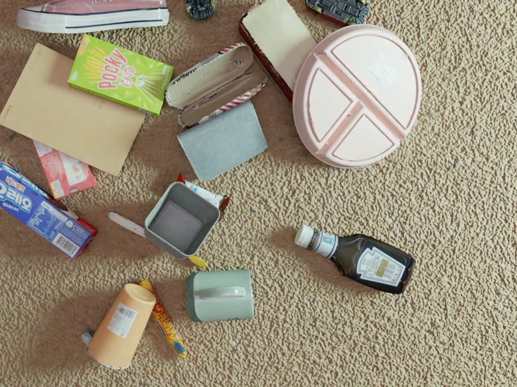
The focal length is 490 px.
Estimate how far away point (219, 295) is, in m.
0.759
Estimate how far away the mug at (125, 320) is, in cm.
81.4
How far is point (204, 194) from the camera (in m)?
0.823
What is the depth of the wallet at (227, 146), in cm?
81.0
